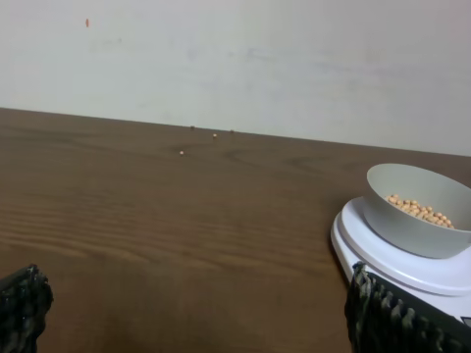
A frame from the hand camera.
What's the lateral misalignment of the scale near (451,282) relative to the jaws? No need to be exact. Answer: right 0.23 m
Give me the side offset to the bowl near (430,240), measured from the fingertips. No need to be exact. Answer: right 0.21 m
How far is the scale in front of your fingers, counting only the gripper's forward direction? No need to be exact. Answer: 0.14 m
How far ahead of the fingertips is the bowl, measured along the gripper's pointing direction? No need to be exact. Answer: 0.16 m
